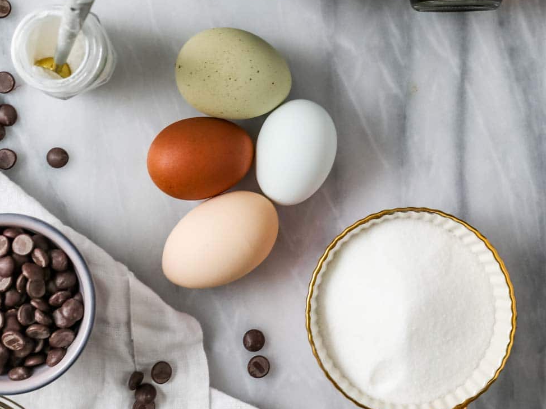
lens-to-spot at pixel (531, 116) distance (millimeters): 540
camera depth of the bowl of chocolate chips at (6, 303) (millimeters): 495
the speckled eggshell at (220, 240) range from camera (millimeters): 494
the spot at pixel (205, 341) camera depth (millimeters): 542
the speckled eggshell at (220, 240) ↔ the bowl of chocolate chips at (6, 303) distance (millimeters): 103
